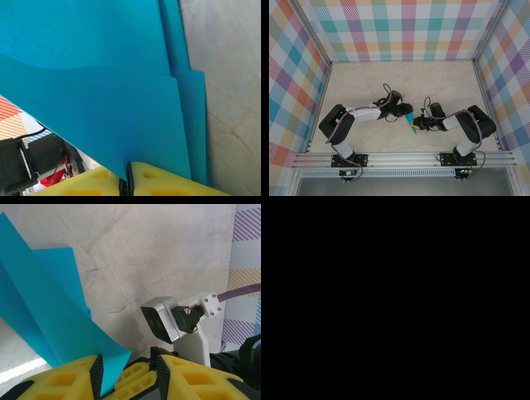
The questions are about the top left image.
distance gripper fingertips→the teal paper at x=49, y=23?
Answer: about 60 mm
